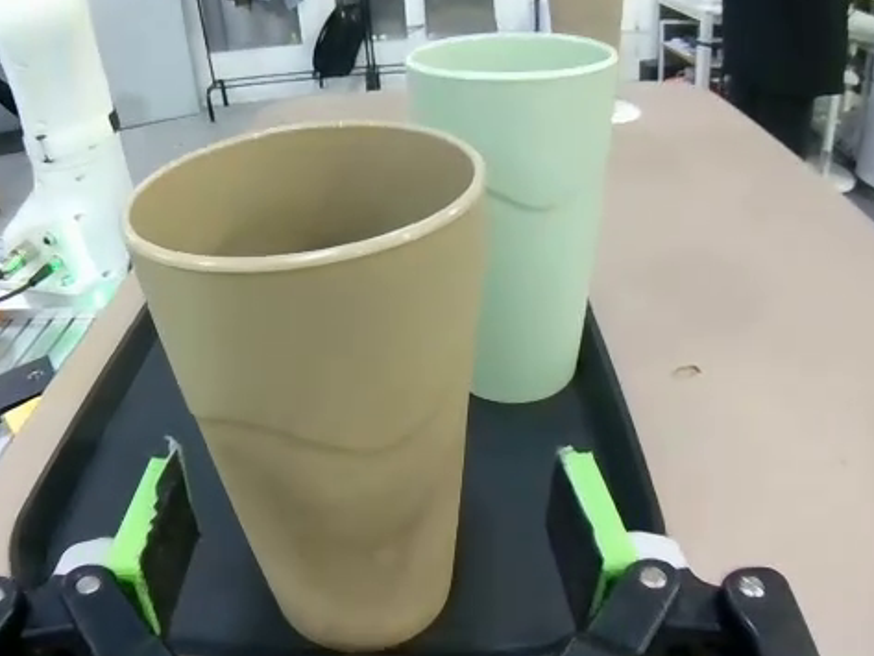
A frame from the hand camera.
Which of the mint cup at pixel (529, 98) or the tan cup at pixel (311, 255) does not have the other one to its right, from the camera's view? the mint cup
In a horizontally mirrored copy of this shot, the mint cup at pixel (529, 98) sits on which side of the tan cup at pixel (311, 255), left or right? left
